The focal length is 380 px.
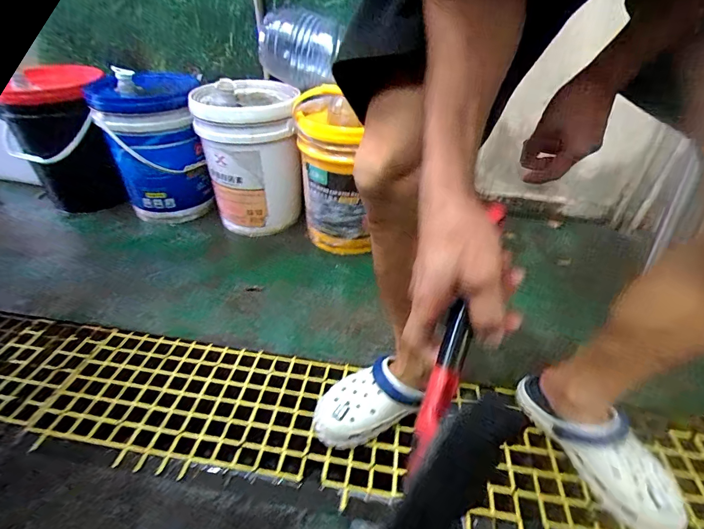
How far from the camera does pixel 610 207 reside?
3.988ft

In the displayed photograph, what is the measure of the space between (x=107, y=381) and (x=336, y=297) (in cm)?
52.2

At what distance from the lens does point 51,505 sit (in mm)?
558

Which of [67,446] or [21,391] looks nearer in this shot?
[67,446]

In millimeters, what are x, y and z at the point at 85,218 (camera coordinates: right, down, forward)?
(-802, -138, 1136)

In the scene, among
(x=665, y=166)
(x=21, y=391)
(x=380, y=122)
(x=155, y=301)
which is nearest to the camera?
(x=380, y=122)

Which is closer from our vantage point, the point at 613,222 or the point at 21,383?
the point at 21,383

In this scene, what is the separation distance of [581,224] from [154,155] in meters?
1.334

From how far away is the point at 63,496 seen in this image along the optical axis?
571mm

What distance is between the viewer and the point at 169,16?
3.794 feet

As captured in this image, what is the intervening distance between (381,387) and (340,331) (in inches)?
9.56

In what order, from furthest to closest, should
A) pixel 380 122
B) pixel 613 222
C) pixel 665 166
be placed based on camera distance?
pixel 613 222, pixel 665 166, pixel 380 122

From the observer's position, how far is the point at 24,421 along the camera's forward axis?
0.669m

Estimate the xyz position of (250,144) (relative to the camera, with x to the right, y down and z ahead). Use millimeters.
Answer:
(-264, -313, 984)

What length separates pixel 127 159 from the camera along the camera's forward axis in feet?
3.291

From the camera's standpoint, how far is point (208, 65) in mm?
1162

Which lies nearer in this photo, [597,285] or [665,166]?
[665,166]

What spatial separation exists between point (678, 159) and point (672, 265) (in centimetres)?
92.2

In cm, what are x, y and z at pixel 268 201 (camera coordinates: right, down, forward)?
(-23.8, -17.9, 108.1)

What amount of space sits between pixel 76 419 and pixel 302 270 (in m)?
0.579

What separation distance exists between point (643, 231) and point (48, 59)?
1910 mm

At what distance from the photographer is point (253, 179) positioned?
100.8 cm

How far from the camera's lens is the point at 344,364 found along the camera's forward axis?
2.650ft
